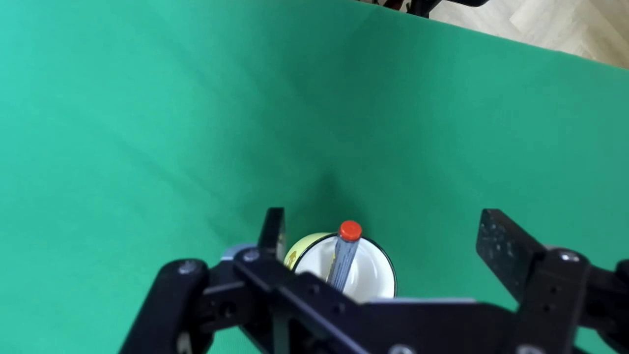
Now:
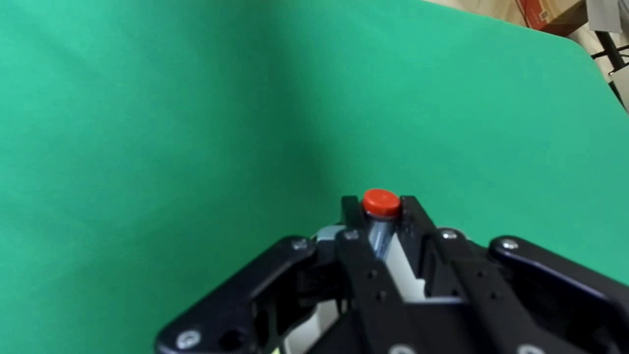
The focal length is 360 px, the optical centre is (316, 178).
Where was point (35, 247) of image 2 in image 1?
[186, 203]
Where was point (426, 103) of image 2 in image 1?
[462, 136]
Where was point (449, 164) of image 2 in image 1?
[466, 189]
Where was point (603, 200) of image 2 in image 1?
[613, 241]
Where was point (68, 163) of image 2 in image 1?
[206, 157]
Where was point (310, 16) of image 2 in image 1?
[381, 55]
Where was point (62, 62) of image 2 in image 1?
[209, 90]
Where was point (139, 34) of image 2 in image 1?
[255, 71]
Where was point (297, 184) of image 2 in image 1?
[339, 188]
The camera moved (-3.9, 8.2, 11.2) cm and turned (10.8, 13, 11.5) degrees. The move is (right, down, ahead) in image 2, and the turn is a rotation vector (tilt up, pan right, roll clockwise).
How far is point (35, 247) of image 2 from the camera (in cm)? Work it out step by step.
Match in image 1: (186, 203)
Lens distortion: small
With the camera's turn undone = (186, 203) rotated by (-10.8, -13, -11.5) degrees = (93, 319)
Shift in y = 319 - 247 = 72 px
Pixels from centre = 319 - 178 = 141 px
Depth = (focal length * move down - pixels from centre * move ahead) / shift = (360 * 8.2 - 141 * 11.2) / 72 = (2952 - 1579.2) / 72 = 1372.8 / 72 = 19.1 cm
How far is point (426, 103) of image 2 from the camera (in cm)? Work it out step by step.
Match in image 1: (462, 136)
Lens distortion: small
With the camera's turn undone = (462, 136) rotated by (-10.8, -13, -11.5) degrees = (369, 186)
Shift in y = 186 - 103 = 83 px
Pixels from centre = 186 - 178 = 8 px
Depth = (focal length * move down - pixels from centre * move ahead) / shift = (360 * 8.2 - 8 * 11.2) / 83 = (2952 - 89.6) / 83 = 2862.4 / 83 = 34.5 cm
